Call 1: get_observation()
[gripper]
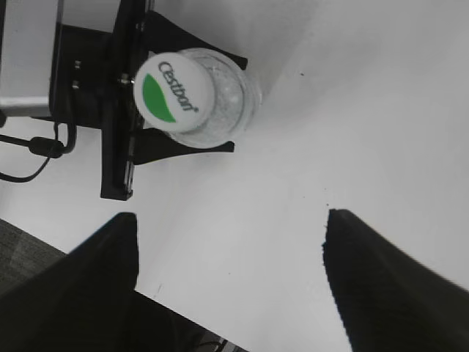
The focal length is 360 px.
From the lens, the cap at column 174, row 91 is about 14.3 cm away.
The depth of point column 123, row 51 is 23.6 cm.
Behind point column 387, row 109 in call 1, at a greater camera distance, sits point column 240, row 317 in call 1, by 5.0 cm.
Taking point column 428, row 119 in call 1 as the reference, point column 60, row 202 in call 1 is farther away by 6.2 cm.
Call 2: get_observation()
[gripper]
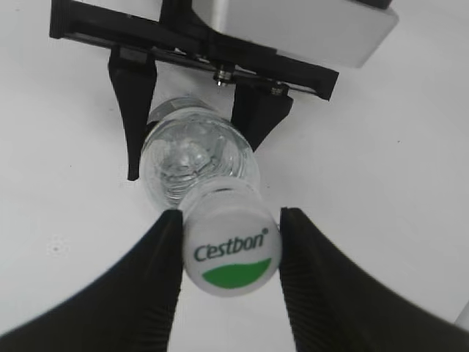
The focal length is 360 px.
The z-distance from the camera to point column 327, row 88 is 22.4 cm.
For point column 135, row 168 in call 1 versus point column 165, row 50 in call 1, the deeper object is point column 135, row 168 in call 1.
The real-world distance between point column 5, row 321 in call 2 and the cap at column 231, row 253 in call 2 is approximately 26.8 cm.
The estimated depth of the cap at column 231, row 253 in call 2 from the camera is 10.5 cm.
